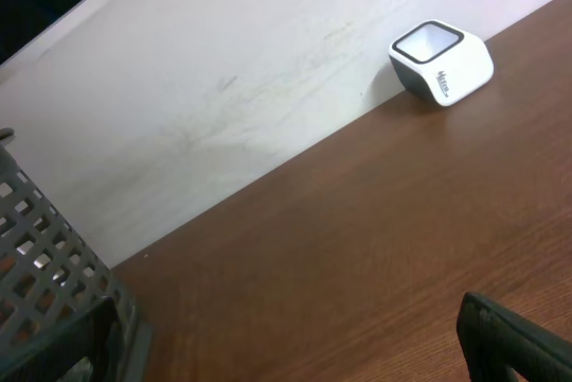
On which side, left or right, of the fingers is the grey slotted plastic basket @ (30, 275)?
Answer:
Left
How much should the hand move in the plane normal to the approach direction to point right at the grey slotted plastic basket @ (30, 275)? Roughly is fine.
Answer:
10 inches left and 5 inches down
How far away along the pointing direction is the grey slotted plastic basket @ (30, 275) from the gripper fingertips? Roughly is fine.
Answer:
7 inches
